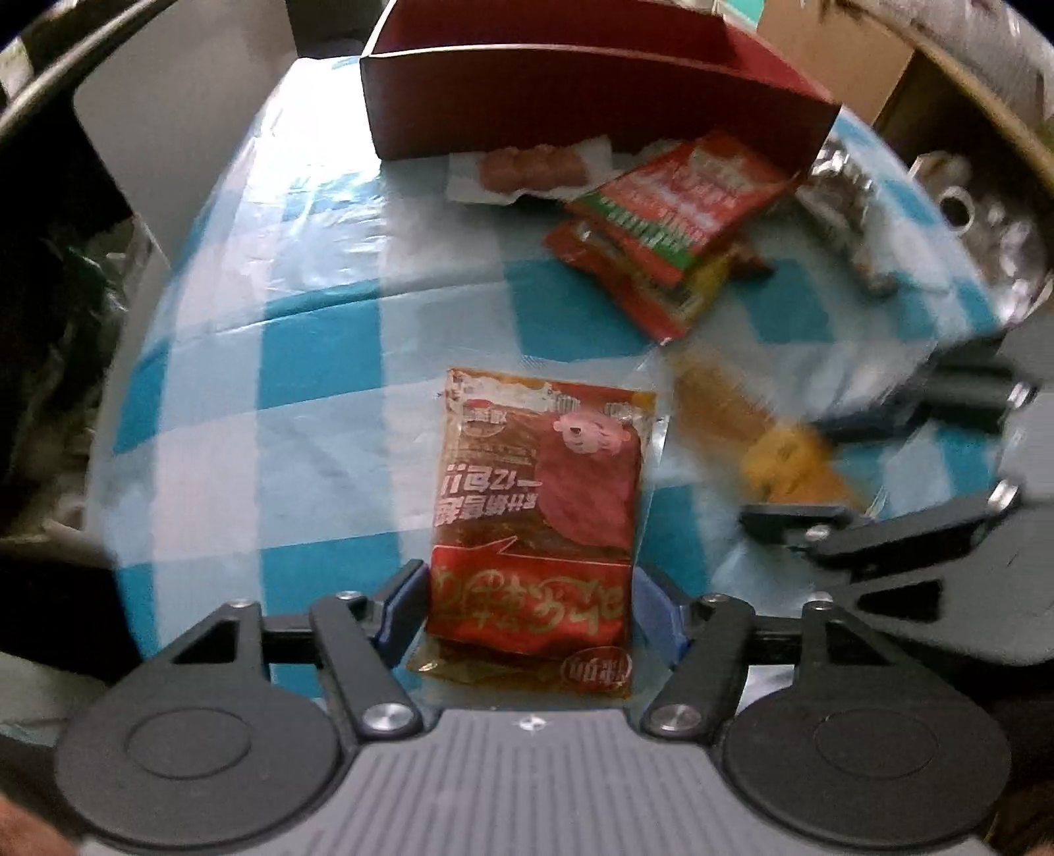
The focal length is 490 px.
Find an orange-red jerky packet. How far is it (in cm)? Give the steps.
Pixel: (541, 527)
Opposite edges: (525, 662), (551, 381)
Size in the image = √((551 - 525)² + (662 - 381)²) = 282 px
Real size ≈ 9.1 cm
Depth = focal length · real size / size in the image = 490 · 9.1 / 282 = 15.8 cm
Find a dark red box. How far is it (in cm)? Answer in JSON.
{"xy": [580, 86], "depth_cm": 20.5}
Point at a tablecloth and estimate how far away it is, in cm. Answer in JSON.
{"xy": [296, 368], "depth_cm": 18.6}
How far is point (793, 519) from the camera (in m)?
0.149
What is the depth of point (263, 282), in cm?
20.1
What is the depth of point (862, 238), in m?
0.242
